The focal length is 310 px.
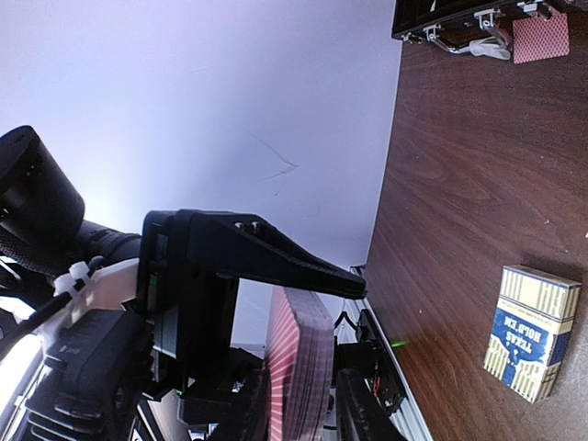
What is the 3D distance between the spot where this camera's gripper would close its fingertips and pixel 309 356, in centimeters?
1.0

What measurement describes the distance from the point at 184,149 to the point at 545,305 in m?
0.545

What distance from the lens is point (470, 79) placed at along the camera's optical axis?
0.270 m

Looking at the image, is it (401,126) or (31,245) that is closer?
(31,245)

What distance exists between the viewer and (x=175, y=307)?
125mm

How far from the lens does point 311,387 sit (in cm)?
9.4

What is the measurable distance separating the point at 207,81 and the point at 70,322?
48.0 cm

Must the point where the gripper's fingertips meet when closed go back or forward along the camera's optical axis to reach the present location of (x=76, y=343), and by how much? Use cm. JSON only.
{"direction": "back", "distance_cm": 2.5}

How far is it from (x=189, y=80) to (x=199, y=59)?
0.130ft

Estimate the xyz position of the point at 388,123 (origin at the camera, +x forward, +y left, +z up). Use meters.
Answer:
(0.513, -0.156, 0.165)

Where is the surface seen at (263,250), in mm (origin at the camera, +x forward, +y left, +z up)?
(127, 15, -13)

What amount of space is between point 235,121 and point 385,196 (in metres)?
0.280

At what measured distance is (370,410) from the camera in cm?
6.7

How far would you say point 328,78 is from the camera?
1.583 feet

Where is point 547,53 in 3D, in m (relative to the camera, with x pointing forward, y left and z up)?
(0.166, -0.195, 0.129)

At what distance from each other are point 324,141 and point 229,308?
15.95 inches

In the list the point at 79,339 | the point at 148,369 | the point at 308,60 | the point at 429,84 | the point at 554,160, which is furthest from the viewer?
the point at 308,60

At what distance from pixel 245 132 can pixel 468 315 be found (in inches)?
17.02

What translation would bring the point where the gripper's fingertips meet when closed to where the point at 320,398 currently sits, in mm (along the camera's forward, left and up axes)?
(2, -6, -7)

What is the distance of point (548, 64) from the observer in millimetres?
167

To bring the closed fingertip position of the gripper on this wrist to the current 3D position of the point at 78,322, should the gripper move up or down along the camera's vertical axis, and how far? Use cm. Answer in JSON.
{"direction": "up", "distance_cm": 2.1}

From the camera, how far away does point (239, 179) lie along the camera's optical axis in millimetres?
549

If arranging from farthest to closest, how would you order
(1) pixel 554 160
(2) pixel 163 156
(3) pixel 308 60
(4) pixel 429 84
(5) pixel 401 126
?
(2) pixel 163 156 > (3) pixel 308 60 > (5) pixel 401 126 > (4) pixel 429 84 > (1) pixel 554 160

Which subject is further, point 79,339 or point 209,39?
point 209,39

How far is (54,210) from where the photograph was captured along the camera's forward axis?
126mm

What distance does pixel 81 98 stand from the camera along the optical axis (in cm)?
45.0

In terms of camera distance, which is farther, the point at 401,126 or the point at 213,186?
the point at 213,186
